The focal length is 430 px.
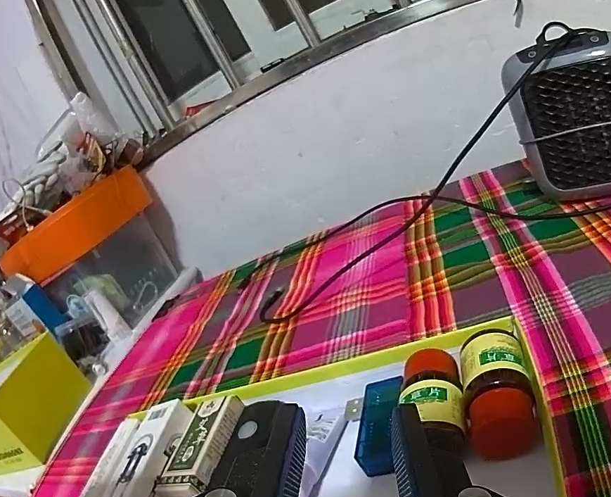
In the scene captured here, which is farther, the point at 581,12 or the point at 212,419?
the point at 581,12

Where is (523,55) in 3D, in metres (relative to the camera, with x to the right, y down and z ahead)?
(0.163, -0.156, 0.285)

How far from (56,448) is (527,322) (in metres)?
0.495

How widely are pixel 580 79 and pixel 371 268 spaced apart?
0.244 meters

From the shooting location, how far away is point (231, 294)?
20.71 inches

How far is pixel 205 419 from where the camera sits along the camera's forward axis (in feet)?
0.787

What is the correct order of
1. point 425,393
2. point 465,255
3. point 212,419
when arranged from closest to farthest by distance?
1. point 425,393
2. point 212,419
3. point 465,255

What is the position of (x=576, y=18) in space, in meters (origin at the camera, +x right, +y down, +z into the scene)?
(0.360, -0.338, 0.457)

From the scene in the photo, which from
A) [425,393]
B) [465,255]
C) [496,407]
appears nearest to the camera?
[496,407]

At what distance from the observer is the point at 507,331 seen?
18.7 centimetres

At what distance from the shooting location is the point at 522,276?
264 millimetres

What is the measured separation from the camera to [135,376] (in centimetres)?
45.4

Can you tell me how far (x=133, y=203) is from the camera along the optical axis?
2.163 feet

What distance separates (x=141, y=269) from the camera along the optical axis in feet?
2.254

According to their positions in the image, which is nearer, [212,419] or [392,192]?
[212,419]

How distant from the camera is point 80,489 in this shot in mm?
302

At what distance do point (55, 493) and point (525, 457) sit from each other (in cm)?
40.1

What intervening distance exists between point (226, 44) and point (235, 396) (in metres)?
0.627

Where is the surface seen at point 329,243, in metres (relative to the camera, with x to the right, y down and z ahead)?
(0.027, -0.005, 0.497)

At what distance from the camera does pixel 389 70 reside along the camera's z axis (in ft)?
1.874

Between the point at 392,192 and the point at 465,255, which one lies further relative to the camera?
the point at 392,192

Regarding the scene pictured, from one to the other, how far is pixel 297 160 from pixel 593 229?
1.533 feet

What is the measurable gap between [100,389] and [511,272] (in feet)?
1.551
